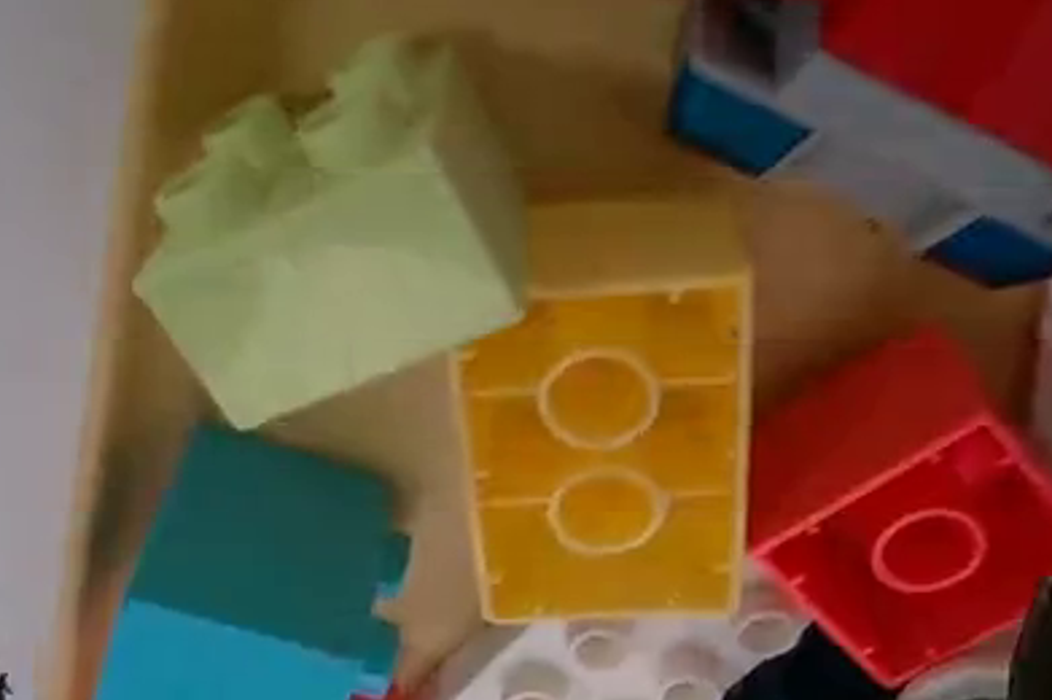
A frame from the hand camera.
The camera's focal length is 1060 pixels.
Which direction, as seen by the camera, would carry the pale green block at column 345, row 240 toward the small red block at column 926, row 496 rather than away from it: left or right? right
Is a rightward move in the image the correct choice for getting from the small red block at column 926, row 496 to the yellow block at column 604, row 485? no
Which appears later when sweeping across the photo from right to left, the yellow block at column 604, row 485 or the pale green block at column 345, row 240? the pale green block
